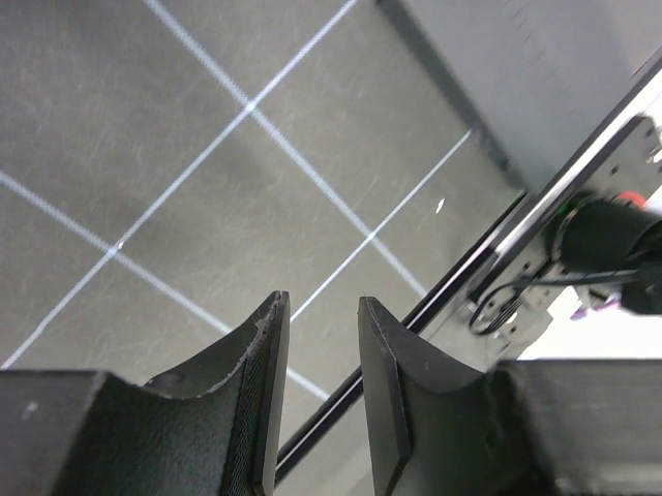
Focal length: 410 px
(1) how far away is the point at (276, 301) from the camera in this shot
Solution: 13.3 centimeters
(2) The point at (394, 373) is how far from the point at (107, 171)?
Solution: 18.2 centimeters
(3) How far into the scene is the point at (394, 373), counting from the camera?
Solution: 7.7 centimeters
